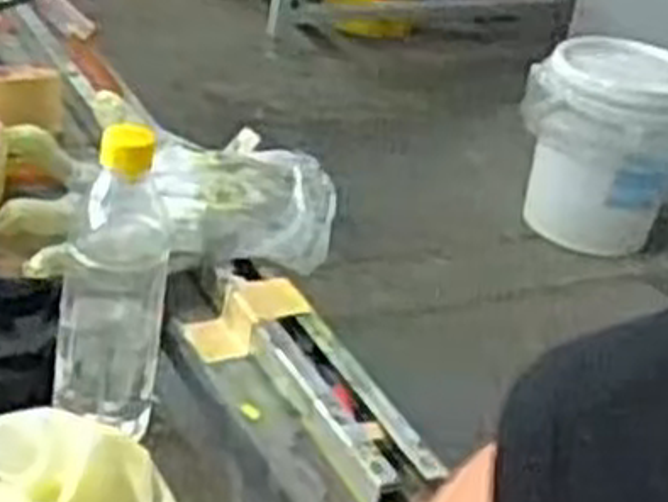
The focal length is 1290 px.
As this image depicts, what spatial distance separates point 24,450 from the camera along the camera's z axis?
30.59 inches

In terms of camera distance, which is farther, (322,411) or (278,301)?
(278,301)

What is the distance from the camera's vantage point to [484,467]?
45.5 centimetres

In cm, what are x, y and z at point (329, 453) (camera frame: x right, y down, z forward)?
(-0.4, 12.9, 84.6)

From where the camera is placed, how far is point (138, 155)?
2.427 feet

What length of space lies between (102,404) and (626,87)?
1984mm

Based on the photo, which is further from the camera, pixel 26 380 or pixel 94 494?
pixel 26 380

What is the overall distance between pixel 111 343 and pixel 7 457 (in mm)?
102

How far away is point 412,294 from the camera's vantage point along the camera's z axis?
2689 millimetres

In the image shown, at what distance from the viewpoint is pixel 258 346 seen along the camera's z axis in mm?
941

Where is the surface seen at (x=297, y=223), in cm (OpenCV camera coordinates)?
(-2.9, -2.2, 101.9)

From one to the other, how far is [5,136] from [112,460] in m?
0.337

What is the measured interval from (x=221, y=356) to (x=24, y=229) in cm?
18.3

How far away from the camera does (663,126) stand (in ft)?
8.662

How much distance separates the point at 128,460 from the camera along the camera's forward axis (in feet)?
2.555

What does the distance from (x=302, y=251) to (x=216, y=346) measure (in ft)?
0.362

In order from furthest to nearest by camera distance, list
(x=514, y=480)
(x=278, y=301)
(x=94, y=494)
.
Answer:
(x=278, y=301)
(x=94, y=494)
(x=514, y=480)

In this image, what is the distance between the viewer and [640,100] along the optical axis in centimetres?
265.2

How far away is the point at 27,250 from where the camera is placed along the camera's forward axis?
0.982m

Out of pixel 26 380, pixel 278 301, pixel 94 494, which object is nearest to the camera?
pixel 94 494

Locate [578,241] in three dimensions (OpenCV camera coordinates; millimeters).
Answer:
(504, -23, 2800)

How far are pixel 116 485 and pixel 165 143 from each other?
0.373m
